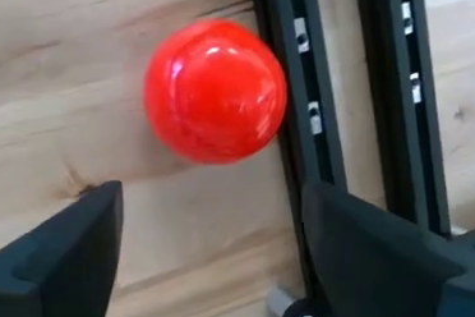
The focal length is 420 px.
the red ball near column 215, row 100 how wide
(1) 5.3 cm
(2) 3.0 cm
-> 1
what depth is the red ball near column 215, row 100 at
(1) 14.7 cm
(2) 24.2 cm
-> 1
